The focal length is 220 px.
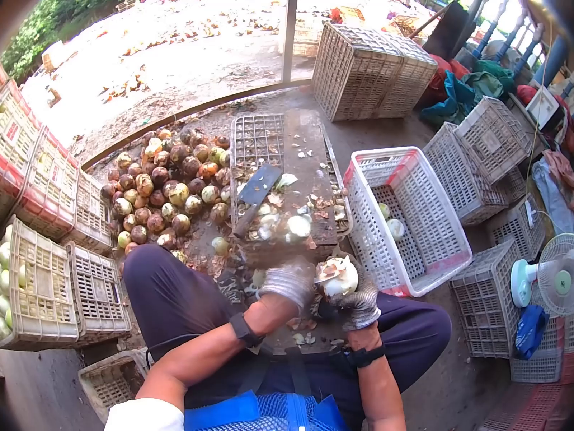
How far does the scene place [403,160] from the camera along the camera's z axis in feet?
2.719

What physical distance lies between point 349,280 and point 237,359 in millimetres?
287

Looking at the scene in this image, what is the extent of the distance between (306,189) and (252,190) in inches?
6.19

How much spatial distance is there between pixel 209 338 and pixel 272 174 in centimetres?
48.7

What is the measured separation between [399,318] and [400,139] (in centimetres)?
117.4

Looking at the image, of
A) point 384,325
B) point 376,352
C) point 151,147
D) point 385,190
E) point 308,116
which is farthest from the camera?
point 385,190

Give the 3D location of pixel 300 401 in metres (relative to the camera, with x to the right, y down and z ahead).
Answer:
(0.020, 0.270, 0.238)

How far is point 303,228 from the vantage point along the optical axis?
0.574 m

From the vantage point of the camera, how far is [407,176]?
86.5 cm

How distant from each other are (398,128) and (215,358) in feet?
4.951

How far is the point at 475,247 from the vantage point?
1684mm

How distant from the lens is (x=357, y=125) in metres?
1.176

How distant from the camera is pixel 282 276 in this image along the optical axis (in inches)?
14.32

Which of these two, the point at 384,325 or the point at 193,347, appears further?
the point at 384,325

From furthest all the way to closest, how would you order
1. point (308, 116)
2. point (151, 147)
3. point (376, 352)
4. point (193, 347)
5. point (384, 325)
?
point (151, 147), point (308, 116), point (384, 325), point (376, 352), point (193, 347)

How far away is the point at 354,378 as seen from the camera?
1.085 ft

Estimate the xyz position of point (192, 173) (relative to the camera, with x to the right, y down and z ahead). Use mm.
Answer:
(-415, -187, 904)

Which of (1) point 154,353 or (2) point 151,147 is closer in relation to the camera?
(1) point 154,353

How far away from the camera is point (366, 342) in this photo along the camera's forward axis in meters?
0.330

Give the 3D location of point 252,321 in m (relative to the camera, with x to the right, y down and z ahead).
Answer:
(-0.058, 0.174, 0.332)

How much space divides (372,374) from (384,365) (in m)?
0.027

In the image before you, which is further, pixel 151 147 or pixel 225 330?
pixel 151 147

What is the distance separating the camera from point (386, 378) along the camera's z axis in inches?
11.48
